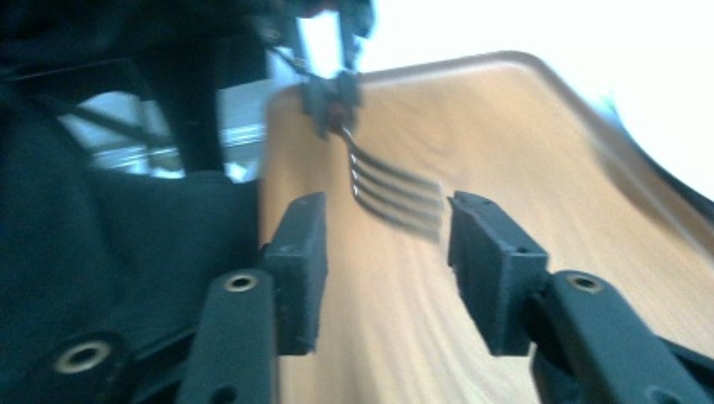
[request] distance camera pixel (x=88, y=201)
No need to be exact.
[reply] ~28 cm
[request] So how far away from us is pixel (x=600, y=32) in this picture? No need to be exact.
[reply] ~39 cm
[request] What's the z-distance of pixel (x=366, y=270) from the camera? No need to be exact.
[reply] ~23 cm
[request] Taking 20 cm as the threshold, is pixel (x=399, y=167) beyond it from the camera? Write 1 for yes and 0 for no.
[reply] 1
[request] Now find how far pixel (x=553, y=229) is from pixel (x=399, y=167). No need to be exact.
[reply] ~11 cm
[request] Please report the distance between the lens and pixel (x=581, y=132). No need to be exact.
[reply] ~29 cm
